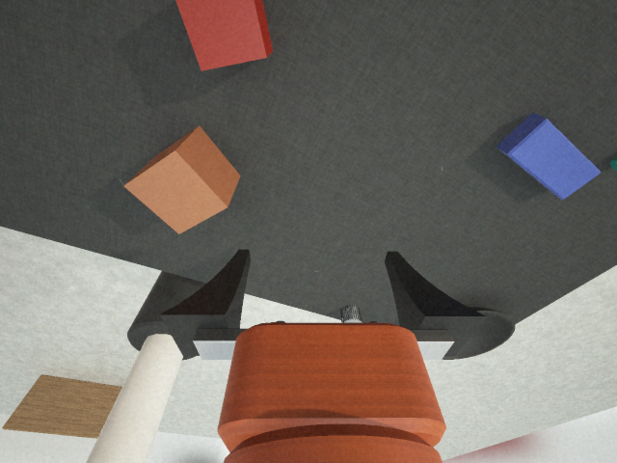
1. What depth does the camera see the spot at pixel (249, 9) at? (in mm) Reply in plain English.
The depth is 120 mm.
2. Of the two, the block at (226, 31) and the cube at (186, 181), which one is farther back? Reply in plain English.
The cube is more distant.
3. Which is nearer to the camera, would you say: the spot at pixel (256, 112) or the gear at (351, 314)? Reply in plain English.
The spot at pixel (256, 112) is nearer.
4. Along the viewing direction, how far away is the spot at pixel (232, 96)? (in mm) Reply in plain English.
It's roughly 173 mm from the lens.
